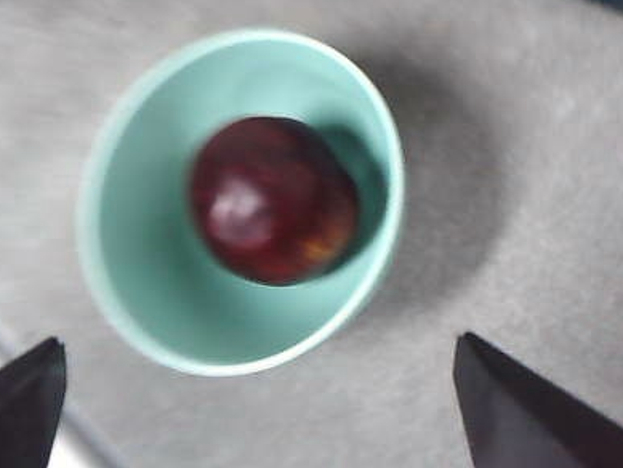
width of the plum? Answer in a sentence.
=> The estimated width of the plum is 5.4 centimeters.
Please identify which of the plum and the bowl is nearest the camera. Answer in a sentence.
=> Comparing the plum with the bowl, the nearer to the camera is the plum.
